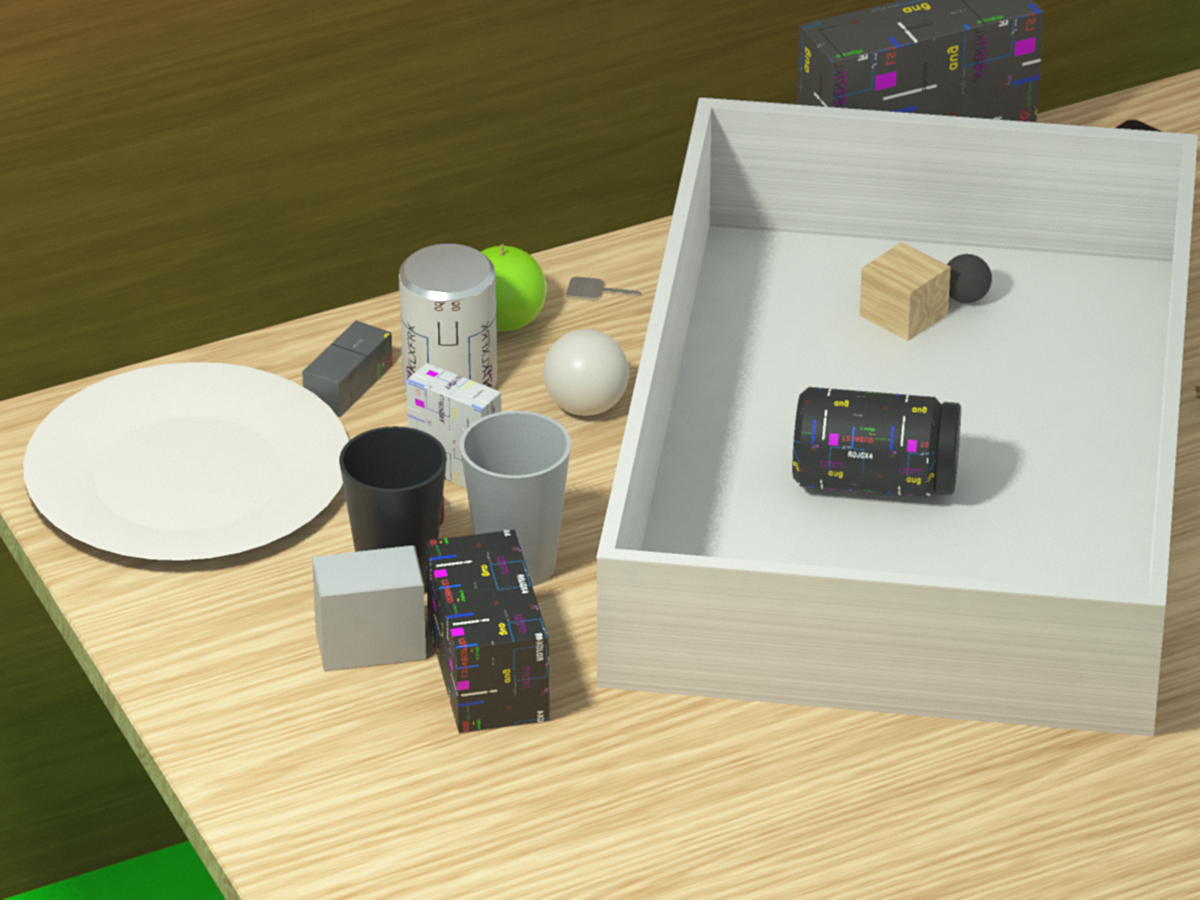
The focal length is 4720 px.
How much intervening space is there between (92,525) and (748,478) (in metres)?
0.50

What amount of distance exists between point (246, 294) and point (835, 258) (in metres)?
0.58

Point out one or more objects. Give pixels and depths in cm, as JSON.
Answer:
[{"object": "ball", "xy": [969, 278], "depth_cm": 375.3}, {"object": "cup", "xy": [518, 482], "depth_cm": 342.1}]

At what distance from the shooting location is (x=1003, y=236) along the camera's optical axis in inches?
150.93

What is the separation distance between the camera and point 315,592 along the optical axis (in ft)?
11.21

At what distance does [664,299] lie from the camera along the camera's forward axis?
358.3 cm

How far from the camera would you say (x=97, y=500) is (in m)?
3.57

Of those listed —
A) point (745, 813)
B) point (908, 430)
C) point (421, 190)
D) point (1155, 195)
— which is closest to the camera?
point (745, 813)

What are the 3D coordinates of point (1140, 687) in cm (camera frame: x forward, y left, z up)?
(333.7, -38.2, -16.8)

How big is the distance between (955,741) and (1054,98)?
3.965ft

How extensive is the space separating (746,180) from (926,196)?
14.7 cm

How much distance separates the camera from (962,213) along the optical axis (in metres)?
3.83

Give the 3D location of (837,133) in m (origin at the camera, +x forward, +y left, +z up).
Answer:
(3.796, -0.191, 0.254)

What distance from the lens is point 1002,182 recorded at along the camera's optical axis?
12.474ft

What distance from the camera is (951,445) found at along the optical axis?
11.579 feet

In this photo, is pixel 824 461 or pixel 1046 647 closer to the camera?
pixel 1046 647

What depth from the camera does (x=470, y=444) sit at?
11.380ft

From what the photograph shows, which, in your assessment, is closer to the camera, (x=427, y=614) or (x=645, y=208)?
(x=427, y=614)
